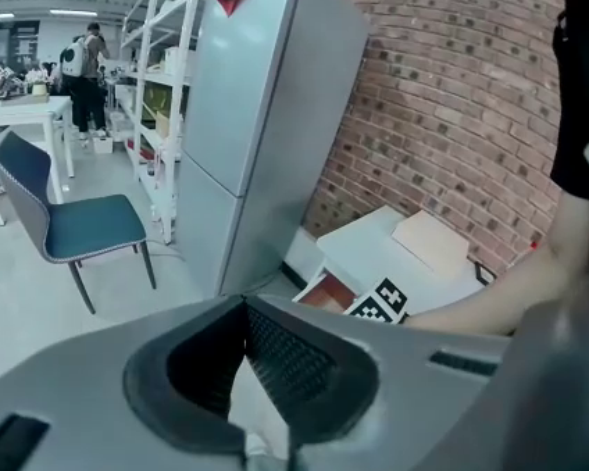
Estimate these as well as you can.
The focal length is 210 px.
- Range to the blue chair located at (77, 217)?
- About 58.3cm from the camera.
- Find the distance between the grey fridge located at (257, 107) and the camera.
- Looks like 53.2cm.
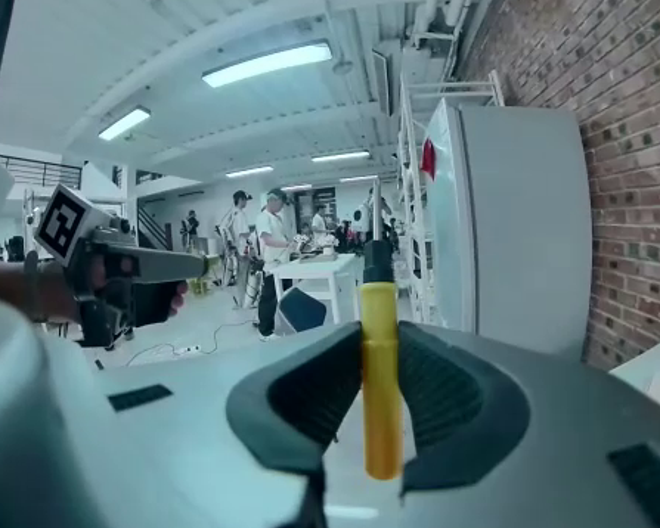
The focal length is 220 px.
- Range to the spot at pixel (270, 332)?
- About 251.3cm from the camera.
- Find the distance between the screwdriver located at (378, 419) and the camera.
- Looks like 10.5cm.
